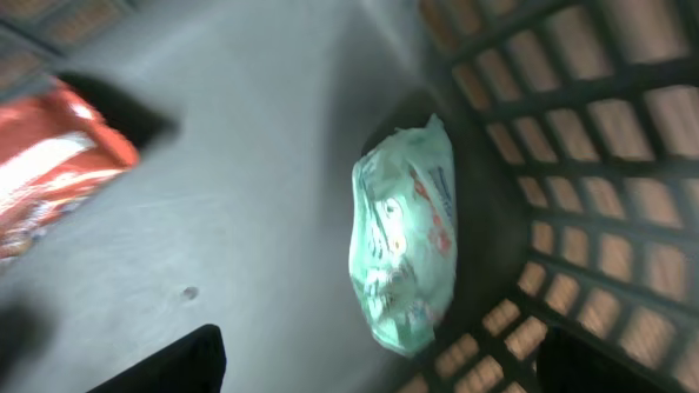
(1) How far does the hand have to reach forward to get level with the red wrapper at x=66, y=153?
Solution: 7.3cm
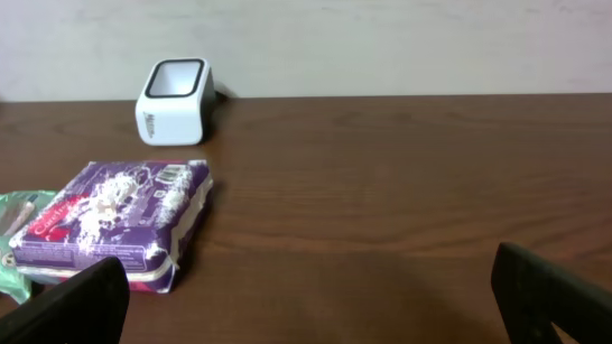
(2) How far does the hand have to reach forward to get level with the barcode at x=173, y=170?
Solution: 23.1cm
